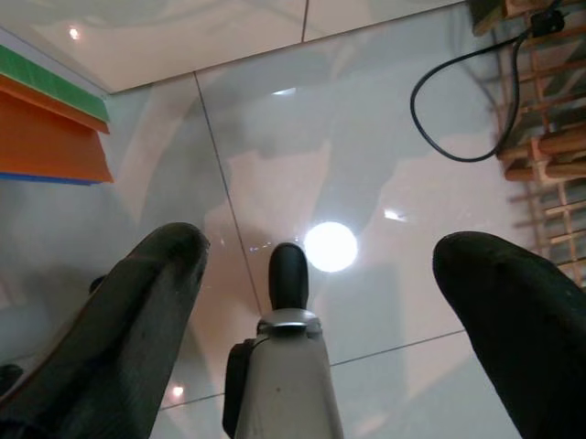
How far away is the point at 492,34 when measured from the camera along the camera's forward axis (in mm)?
618

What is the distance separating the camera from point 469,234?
92 mm

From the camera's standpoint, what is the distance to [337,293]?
0.64m

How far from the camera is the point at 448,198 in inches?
24.82

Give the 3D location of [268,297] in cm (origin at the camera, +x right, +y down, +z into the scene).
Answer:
(-3.9, 14.7, 66.6)

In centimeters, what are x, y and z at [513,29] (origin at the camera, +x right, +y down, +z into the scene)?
(37.7, -31.6, 61.1)

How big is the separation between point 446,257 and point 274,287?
0.56 m

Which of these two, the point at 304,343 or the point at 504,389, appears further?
the point at 304,343

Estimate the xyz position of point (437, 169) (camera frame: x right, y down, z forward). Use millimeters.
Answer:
(253, -81, 626)

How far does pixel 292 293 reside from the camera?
2.063ft

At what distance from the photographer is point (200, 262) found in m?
0.10

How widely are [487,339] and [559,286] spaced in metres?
0.02

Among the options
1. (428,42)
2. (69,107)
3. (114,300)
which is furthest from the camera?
(428,42)

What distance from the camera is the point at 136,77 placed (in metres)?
0.49

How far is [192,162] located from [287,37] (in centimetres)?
25.4

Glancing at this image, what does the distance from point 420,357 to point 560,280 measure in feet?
2.16

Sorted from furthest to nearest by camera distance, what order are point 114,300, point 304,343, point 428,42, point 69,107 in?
point 428,42 > point 69,107 > point 304,343 > point 114,300

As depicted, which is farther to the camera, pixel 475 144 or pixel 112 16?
pixel 475 144

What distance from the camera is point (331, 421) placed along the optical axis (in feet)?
0.75

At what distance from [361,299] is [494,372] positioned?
1.904ft

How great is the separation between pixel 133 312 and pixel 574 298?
77 mm

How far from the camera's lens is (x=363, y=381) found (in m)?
0.65
